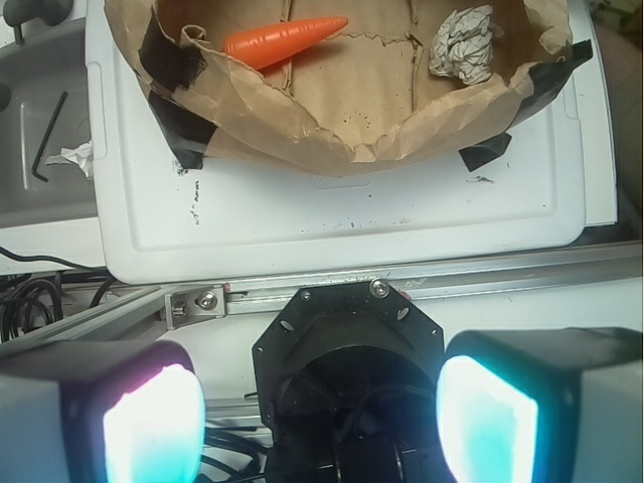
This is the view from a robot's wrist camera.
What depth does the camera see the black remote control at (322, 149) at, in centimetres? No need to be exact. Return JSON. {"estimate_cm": null}
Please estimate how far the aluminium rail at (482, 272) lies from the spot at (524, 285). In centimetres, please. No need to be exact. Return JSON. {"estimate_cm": 4}
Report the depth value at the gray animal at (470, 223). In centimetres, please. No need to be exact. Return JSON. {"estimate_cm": null}
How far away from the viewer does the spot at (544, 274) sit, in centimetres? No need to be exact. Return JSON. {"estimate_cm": 29}
